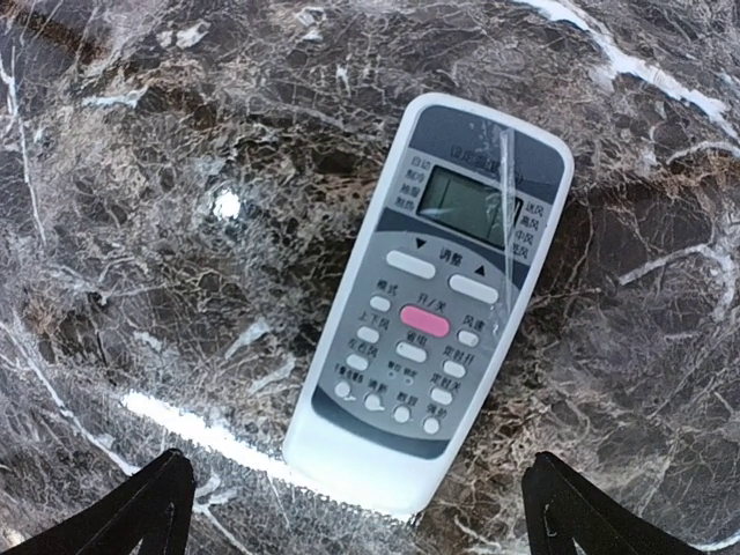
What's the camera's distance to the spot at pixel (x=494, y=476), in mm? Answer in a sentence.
Along the camera's viewing axis, the spot at pixel (x=494, y=476) is 127 mm out.
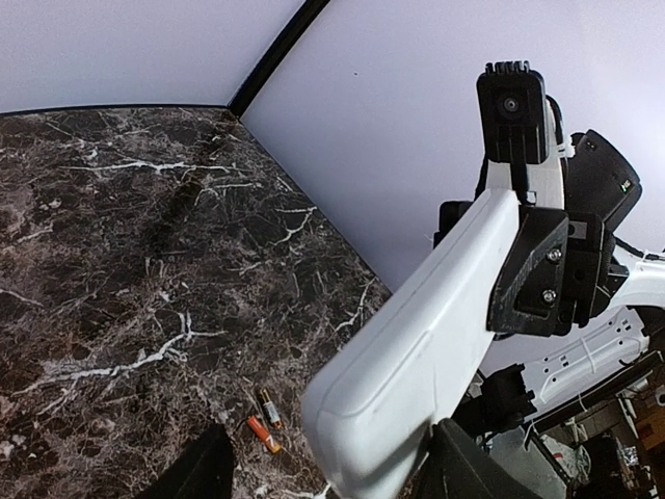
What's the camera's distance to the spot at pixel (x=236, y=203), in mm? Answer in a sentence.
Along the camera's viewing axis, the spot at pixel (x=236, y=203) is 528 mm out.
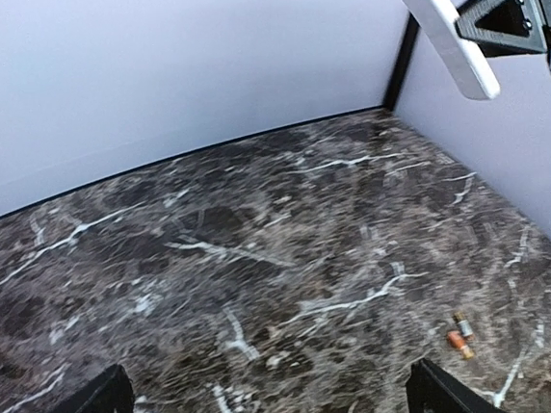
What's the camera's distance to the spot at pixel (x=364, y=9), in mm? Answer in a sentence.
Along the camera's viewing axis, the spot at pixel (x=364, y=9) is 614 mm out.
